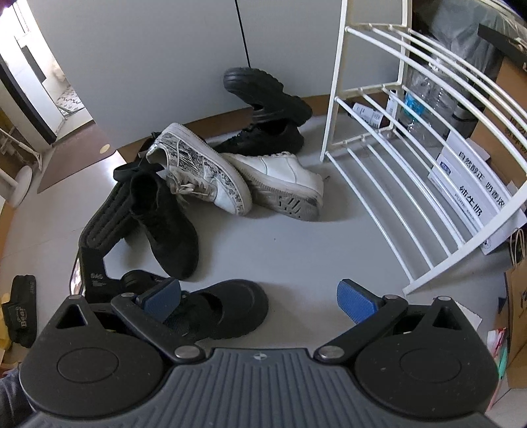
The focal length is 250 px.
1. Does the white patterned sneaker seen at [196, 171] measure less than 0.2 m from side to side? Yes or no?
Yes.
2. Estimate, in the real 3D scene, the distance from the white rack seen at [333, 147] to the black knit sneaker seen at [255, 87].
0.264 m
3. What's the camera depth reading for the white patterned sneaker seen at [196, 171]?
Approximately 0.545 m.
